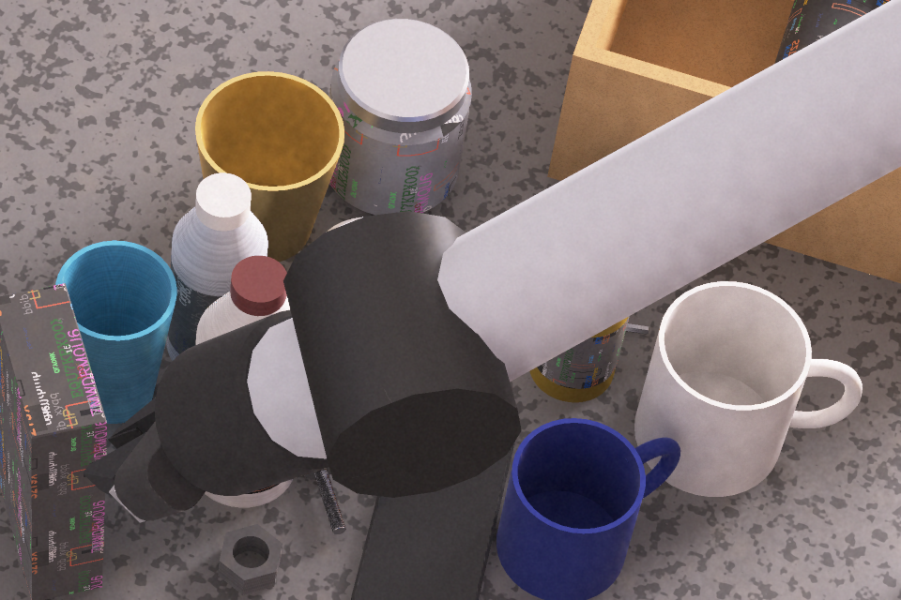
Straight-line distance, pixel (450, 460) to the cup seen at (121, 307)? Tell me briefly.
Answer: Close to 0.59 metres.
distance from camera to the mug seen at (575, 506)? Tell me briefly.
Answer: Maybe 1.91 metres.
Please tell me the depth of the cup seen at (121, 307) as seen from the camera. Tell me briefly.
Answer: The camera is 1.90 metres from the cup seen at (121, 307).
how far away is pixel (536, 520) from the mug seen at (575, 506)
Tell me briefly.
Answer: Around 0.09 metres, point to point.
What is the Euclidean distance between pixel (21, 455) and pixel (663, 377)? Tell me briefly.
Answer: About 0.36 metres.
